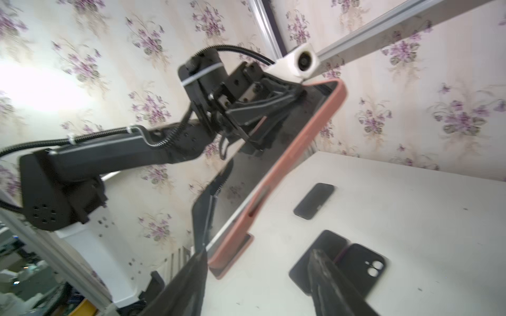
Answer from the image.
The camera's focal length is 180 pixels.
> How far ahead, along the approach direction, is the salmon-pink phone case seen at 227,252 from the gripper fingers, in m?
The salmon-pink phone case seen at 227,252: 0.007 m.
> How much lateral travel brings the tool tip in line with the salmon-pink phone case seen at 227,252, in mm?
It's 16 mm to the left.
